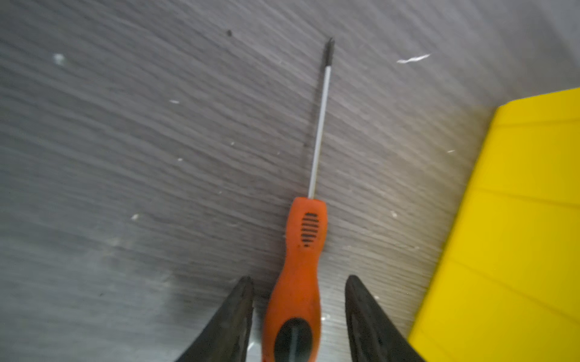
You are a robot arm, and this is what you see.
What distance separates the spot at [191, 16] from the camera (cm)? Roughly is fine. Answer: 8 centimeters
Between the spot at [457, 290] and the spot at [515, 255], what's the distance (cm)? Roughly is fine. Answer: 4 centimeters
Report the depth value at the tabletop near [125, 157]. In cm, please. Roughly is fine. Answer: 8 centimeters
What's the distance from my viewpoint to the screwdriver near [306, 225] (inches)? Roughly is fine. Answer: 4 inches
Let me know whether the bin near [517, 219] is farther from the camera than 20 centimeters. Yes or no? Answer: no
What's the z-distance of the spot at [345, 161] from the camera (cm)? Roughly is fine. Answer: 11 centimeters
